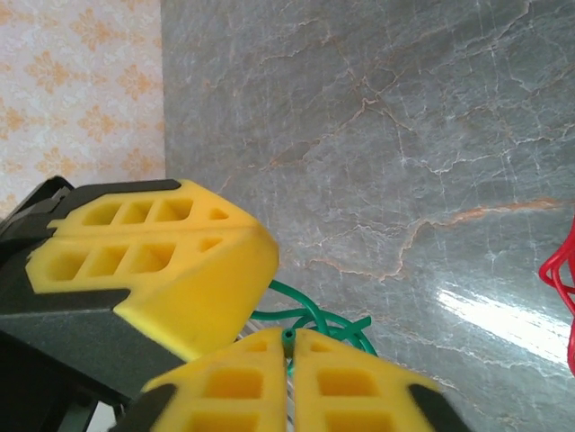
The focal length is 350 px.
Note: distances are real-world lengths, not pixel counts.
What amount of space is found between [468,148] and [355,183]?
87mm

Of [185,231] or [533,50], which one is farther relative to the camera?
[533,50]

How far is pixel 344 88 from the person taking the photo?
264mm

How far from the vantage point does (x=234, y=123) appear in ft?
1.322

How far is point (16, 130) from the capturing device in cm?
51.5

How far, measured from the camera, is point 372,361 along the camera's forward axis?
72 mm

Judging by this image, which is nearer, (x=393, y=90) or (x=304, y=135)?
(x=393, y=90)

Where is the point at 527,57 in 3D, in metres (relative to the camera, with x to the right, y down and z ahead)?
(0.115, -0.076, 0.169)

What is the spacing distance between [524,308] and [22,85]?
2.144 feet

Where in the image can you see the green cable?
[314,317]

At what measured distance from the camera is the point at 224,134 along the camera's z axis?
42.4 centimetres

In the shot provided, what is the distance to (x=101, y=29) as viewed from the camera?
0.552 metres

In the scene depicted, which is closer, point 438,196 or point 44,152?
point 438,196

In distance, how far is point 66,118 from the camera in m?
0.550

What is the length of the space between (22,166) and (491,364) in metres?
0.638

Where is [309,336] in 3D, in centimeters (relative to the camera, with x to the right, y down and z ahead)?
(0.4, 3.0, 8.4)

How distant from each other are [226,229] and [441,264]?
0.546ft

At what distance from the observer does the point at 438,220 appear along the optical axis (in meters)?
0.215
